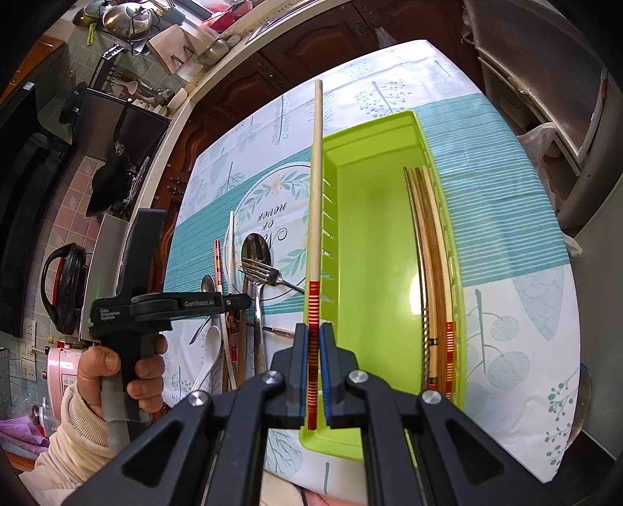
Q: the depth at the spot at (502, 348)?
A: About 13.2 cm.
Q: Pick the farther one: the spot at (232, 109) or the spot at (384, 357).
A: The spot at (232, 109).
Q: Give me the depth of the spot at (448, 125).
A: About 20.2 cm.
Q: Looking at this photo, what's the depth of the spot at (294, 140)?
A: About 33.9 cm.
